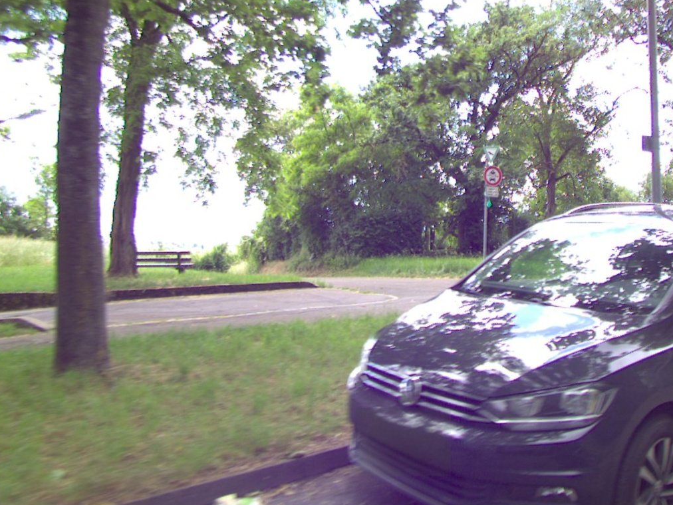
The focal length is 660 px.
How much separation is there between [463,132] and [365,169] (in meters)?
5.68

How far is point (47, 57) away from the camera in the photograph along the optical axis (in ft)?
81.3

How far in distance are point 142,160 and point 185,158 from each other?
1.34 metres

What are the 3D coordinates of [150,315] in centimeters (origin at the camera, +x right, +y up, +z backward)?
(-296, -96, -1106)

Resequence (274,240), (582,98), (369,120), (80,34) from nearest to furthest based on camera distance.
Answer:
(80,34) → (369,120) → (582,98) → (274,240)

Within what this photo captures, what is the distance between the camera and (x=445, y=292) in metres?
4.16

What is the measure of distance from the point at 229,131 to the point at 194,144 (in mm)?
1506

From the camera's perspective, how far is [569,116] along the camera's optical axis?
3198cm

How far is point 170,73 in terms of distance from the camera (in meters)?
16.8

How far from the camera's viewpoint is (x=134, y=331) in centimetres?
902

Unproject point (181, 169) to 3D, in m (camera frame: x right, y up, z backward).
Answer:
(-3.58, 1.88, -15.80)

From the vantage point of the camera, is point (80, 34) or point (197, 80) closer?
point (80, 34)

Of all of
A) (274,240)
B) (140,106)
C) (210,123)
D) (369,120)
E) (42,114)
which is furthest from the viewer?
(274,240)

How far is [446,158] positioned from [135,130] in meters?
13.7

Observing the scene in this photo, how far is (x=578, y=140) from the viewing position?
3217 cm

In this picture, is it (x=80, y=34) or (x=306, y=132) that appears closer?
(x=80, y=34)

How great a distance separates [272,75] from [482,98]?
63.4ft

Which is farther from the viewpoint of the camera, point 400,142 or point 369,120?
point 369,120

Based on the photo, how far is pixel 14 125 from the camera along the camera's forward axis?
97.9ft

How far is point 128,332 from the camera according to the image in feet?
29.8

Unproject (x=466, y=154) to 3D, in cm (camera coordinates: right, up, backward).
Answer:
(552, 399, -2736)

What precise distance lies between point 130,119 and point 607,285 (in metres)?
15.0

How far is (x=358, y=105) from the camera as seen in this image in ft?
98.1
